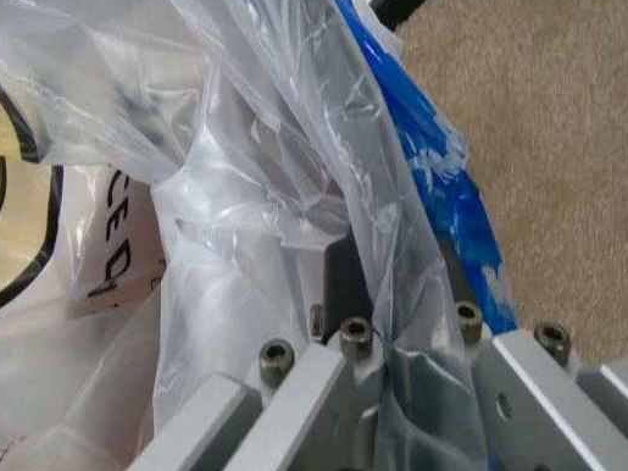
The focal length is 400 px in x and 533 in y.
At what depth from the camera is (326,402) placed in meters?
0.073

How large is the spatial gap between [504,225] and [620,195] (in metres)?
0.096

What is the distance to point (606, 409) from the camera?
70mm

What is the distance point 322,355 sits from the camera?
81 mm

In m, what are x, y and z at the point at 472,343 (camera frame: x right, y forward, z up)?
(0.036, 0.088, -0.018)

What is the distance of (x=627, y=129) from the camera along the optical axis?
1.082ft

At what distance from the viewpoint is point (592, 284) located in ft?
1.048

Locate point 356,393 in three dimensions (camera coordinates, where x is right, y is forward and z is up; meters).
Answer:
(0.009, 0.086, -0.026)

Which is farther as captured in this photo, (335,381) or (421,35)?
(421,35)

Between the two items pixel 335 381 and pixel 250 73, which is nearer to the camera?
pixel 335 381

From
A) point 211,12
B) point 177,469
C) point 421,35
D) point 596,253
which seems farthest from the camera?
point 421,35

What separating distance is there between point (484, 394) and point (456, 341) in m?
0.010

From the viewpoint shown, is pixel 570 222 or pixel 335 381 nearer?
pixel 335 381

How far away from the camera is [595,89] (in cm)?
35.0

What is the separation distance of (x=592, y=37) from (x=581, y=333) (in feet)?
0.698

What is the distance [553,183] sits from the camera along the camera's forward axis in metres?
0.357

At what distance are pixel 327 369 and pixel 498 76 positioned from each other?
410 millimetres

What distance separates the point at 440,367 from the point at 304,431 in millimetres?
38

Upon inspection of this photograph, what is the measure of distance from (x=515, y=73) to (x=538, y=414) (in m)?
0.401

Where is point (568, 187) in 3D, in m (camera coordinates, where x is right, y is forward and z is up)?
(0.234, 0.349, 0.033)

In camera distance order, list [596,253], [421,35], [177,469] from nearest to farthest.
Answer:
[177,469], [596,253], [421,35]

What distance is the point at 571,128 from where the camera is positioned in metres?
0.357

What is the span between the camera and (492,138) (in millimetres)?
402
